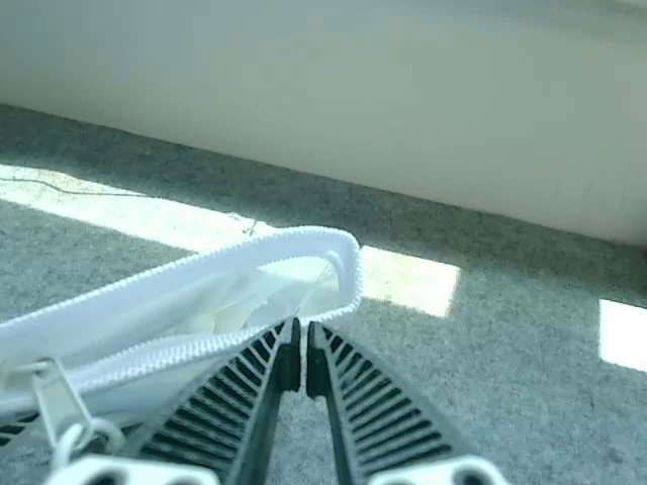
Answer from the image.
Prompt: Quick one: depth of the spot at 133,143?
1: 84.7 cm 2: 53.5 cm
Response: 2

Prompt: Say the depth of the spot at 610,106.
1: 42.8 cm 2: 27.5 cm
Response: 1

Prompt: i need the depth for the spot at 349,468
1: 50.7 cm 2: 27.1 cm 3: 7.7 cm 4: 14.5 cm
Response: 3

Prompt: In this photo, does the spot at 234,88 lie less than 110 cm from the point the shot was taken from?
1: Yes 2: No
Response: 1

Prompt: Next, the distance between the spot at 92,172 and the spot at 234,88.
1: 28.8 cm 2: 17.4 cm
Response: 2

